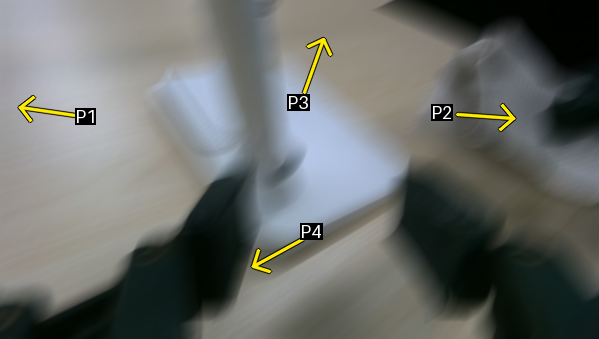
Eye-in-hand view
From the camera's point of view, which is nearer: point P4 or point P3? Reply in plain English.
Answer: Between point P4 and point P3, the one closer to the camera is point P4.
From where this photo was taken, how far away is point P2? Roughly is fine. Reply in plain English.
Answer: In this image, the depth of point P2 is roughly 7 inches.
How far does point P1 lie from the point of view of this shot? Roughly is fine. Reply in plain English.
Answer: The scene depth at point P1 is 8 inches.
